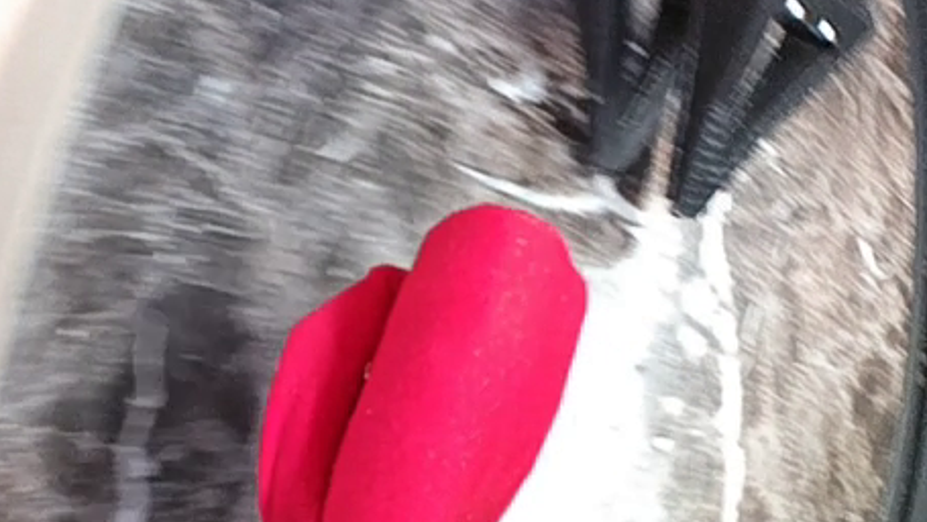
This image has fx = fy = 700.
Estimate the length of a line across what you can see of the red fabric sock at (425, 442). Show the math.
Physical size ≈ 4.1 cm
Opposite edges: (282, 361), (514, 492)
Size in the image = √((514 - 282)² + (492 - 361)²) = 266 px
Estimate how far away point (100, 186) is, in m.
0.186
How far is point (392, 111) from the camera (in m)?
0.204
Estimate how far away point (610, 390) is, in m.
0.185
